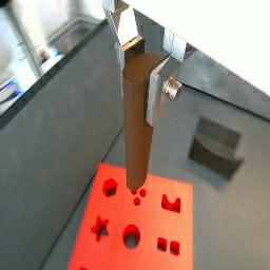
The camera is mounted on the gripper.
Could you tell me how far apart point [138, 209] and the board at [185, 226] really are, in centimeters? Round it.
10 centimeters

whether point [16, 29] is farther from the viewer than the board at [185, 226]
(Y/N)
Y

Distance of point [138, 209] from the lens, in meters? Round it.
0.36 meters

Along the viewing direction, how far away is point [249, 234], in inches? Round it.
15 inches

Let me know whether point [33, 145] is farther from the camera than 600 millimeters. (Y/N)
N

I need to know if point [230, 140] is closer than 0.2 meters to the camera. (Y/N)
N

